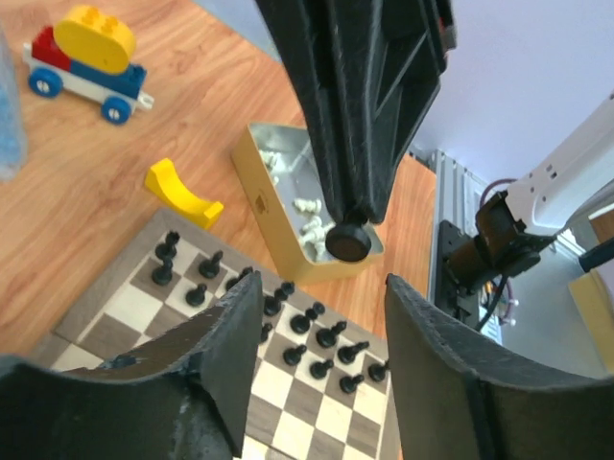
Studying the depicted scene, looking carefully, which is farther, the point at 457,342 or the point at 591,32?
the point at 591,32

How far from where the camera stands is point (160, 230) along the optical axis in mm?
368

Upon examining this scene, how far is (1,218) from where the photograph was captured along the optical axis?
334 millimetres

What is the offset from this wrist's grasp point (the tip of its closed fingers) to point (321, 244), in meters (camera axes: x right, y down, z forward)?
(0.011, -0.002, 0.324)

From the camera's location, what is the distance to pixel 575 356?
624mm

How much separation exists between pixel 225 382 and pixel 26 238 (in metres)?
0.317

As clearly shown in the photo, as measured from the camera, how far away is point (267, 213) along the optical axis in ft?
1.458

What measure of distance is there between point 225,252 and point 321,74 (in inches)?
10.54

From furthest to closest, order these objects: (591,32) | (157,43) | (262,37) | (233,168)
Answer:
(262,37) → (591,32) → (157,43) → (233,168)

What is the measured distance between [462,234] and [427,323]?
1.961ft

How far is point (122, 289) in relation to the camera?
12.64 inches

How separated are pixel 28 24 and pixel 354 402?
1.699ft

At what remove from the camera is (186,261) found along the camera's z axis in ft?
1.190

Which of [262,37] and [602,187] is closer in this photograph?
[602,187]

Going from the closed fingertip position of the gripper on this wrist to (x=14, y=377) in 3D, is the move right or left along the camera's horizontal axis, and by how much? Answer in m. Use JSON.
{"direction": "left", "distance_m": 0.030}

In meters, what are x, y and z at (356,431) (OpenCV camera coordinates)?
(0.042, 0.172, 0.348)

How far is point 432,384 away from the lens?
83 mm

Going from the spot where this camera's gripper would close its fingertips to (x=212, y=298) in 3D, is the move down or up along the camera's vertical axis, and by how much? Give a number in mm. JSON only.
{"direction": "down", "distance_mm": 39}

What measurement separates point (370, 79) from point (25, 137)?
33.6 centimetres

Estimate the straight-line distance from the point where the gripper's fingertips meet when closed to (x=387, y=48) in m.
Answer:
0.095

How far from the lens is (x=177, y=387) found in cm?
6.3

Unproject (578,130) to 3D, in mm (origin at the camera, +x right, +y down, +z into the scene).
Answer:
(276, -101, 404)

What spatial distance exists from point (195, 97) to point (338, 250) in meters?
0.447

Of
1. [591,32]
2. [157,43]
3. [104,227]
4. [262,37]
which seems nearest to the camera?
[104,227]

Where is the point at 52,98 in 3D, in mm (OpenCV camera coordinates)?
(-252, -131, 421)

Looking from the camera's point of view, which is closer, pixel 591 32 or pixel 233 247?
pixel 233 247

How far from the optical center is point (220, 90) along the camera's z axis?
22.25 inches
